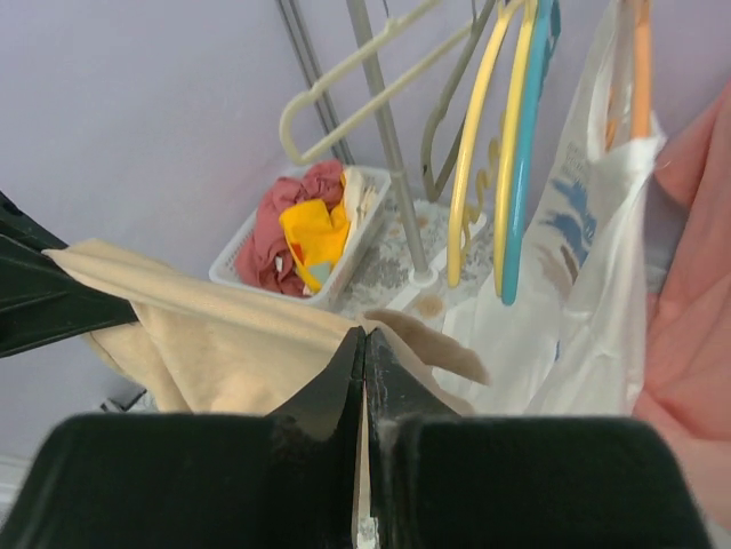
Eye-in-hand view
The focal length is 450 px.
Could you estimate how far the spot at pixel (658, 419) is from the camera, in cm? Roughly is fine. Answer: Roughly 44 centimeters from the viewpoint.
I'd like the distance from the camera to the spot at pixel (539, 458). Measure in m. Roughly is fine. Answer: That's 0.03 meters.
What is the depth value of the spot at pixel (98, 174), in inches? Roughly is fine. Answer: Roughly 28 inches from the viewpoint.
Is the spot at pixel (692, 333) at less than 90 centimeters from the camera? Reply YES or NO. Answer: YES.
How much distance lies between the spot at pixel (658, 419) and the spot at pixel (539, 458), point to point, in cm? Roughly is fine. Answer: 51 centimeters
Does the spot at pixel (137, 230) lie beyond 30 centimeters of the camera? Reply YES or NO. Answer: YES.
